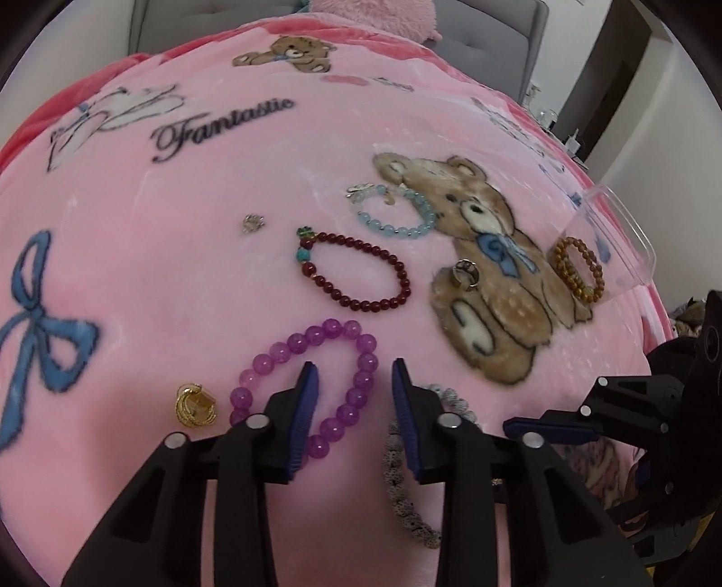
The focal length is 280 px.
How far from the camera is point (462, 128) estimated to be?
0.323 meters

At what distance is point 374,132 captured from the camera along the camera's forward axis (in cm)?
25.1

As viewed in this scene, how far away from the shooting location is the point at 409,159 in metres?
0.240

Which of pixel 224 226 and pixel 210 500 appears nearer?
pixel 210 500

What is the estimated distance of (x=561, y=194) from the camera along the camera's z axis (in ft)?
1.009

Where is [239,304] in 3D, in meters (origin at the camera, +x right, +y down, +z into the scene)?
(-0.058, 0.000, 0.128)

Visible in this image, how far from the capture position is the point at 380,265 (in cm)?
16.1

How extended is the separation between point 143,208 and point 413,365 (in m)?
0.194

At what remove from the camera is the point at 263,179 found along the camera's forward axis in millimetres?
177

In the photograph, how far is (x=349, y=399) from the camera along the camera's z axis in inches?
4.54

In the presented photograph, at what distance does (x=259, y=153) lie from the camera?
0.190 m

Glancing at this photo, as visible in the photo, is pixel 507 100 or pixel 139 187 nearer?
pixel 139 187

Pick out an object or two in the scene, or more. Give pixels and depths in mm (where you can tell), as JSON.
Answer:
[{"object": "pink fleece blanket", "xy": [180, 280], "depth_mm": 125}, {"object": "dark doorway", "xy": [605, 85]}, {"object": "grey upholstered headboard", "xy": [488, 36]}]

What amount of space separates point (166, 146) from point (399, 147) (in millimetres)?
223

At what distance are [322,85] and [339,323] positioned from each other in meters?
0.353

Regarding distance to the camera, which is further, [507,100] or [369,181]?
[507,100]

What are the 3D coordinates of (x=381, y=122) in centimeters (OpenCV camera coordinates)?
(2.8, -20.8, 26.8)

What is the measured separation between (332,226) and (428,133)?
224 mm
